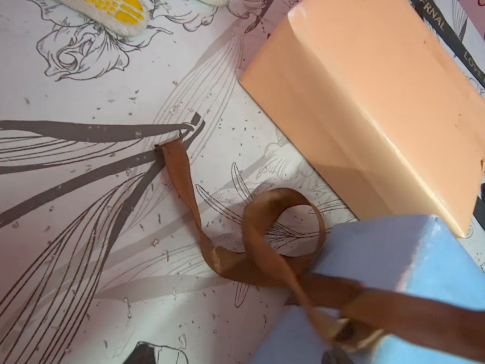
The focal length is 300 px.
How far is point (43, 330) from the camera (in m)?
0.14
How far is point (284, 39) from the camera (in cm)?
18.2
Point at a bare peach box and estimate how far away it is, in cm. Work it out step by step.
Pixel: (352, 76)
Opposite edges: (294, 7), (472, 211)
Size in pixels = sqrt((472 - 294)^2 + (211 - 7)^2) = 271 px
Actual size ≈ 16.5 cm
Distance from the camera = focal length * actual size / size in pixels = 300 * 16.5 / 271 = 18.3 cm
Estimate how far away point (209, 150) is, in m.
0.20
